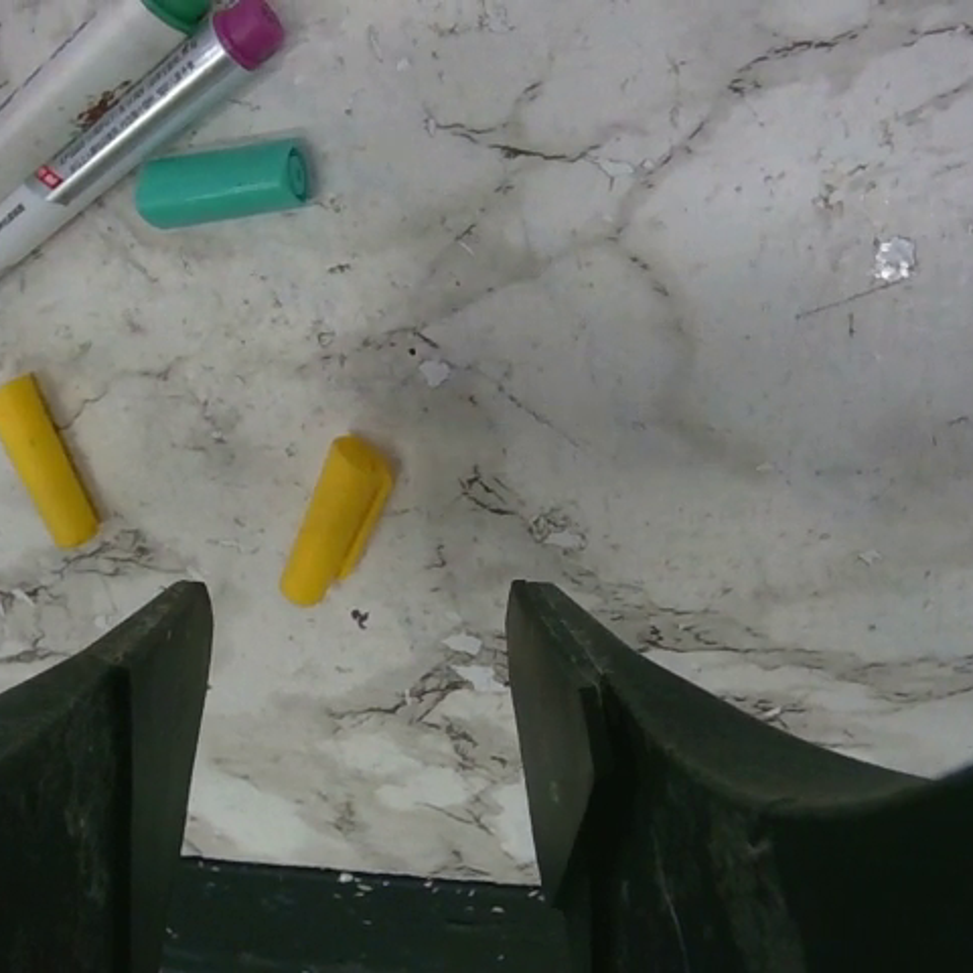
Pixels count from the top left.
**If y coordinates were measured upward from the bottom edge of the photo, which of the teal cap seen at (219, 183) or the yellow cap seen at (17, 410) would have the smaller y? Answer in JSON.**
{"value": "the yellow cap"}

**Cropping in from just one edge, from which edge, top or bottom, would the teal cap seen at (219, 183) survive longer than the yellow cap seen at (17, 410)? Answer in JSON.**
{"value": "bottom"}

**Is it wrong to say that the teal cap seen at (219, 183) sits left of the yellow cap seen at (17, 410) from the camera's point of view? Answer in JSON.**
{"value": "yes"}

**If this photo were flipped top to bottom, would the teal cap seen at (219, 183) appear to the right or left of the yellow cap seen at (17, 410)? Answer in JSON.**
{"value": "right"}

